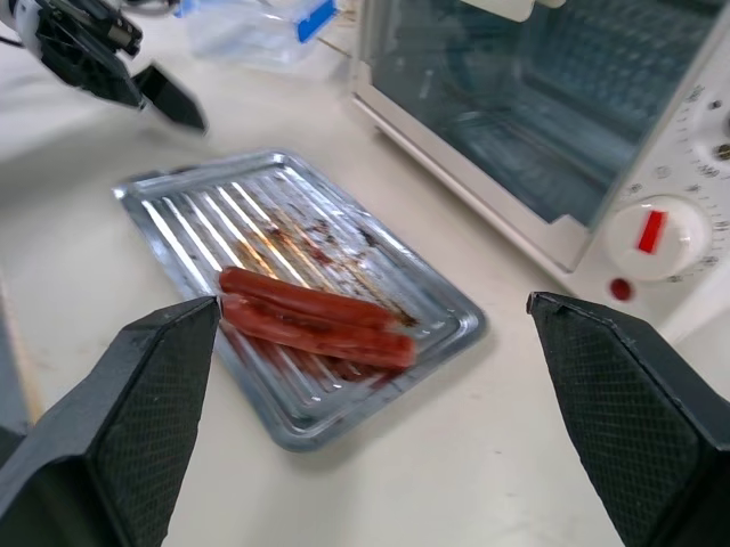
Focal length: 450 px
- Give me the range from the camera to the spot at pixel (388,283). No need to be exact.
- About 29 centimetres.
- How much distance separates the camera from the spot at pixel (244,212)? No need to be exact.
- About 33 centimetres.
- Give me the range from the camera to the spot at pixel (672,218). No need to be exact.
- About 20 centimetres.
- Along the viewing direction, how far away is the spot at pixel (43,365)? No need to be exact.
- About 23 centimetres.
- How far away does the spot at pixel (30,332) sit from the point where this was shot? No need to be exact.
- About 24 centimetres.
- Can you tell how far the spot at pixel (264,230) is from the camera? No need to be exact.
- About 32 centimetres.
